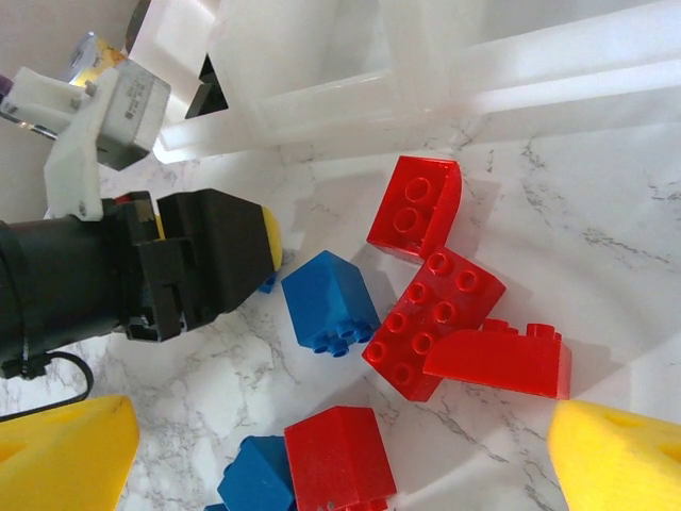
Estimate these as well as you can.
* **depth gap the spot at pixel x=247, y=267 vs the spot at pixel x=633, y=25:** 6.3 centimeters
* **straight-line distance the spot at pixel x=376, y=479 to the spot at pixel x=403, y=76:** 18.2 centimeters
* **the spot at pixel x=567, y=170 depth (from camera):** 18.6 centimeters
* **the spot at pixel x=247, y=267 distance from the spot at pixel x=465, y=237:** 10.8 centimeters
